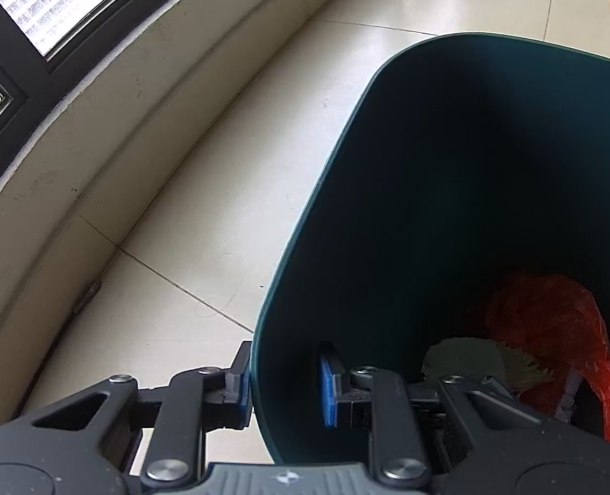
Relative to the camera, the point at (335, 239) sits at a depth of 159 millimeters.
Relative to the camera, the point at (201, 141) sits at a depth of 631 millimeters.
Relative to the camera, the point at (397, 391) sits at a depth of 91 millimeters.
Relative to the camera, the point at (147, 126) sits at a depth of 549 millimeters.
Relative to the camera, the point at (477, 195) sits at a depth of 254 millimeters.
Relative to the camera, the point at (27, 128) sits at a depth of 423 millimeters.
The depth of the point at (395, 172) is 190 millimeters.
